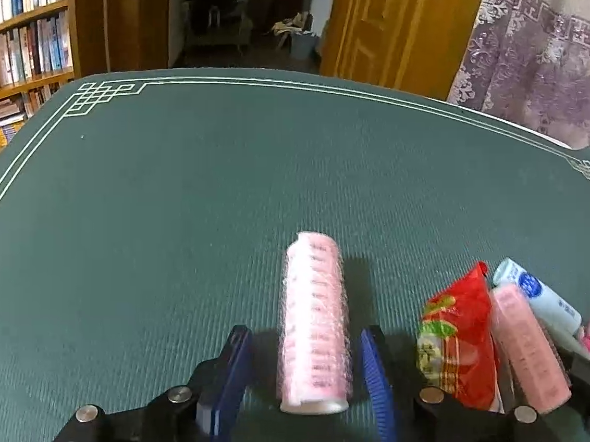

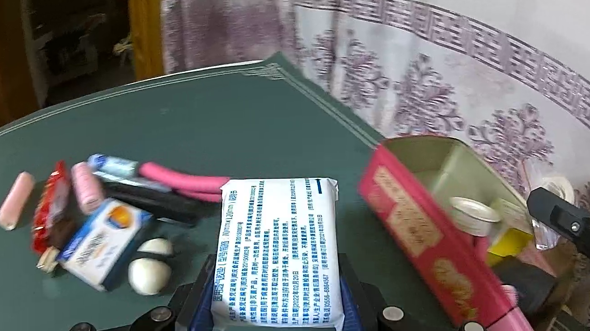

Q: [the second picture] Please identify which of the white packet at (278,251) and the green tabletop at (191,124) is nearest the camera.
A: the white packet
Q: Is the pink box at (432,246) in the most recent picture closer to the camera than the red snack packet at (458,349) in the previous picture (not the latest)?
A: no
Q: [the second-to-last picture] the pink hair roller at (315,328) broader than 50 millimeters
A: no
